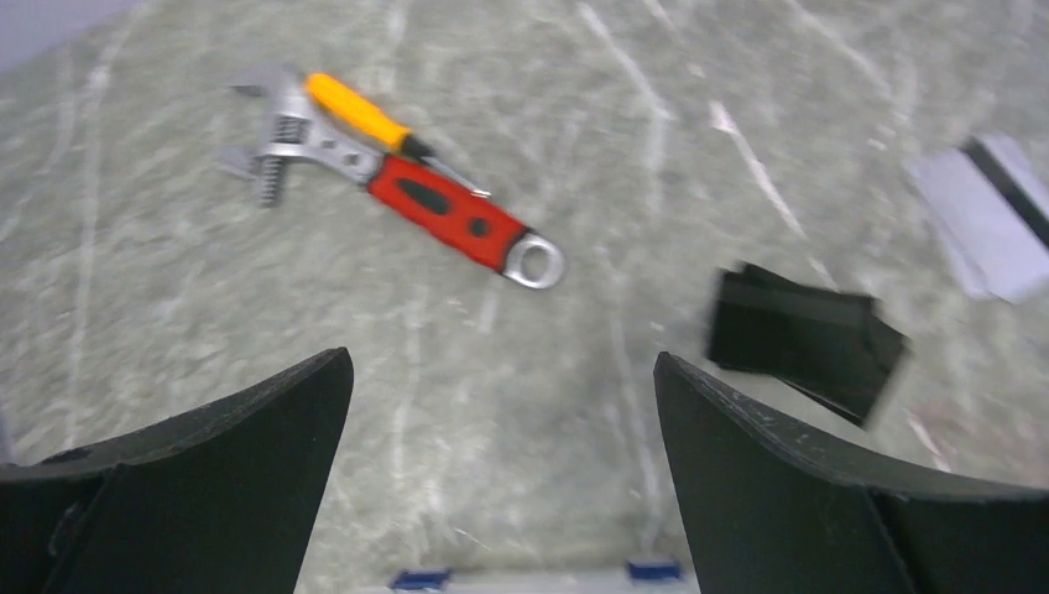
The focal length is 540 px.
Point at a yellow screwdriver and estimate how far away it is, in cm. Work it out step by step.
Pixel: (337, 98)
Edges: (307, 78), (484, 196)
Apparent span = sqrt((484 - 307)^2 + (196 - 78)^2) = 213 px
Physical span: about 14.3 cm
Distance = focal length * physical span / apparent span = 540 * 14.3 / 213 = 36.3 cm
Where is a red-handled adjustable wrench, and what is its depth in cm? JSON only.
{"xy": [434, 203], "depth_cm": 32.5}
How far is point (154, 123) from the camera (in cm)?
37.3
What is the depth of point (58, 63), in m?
0.39
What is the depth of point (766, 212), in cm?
31.9
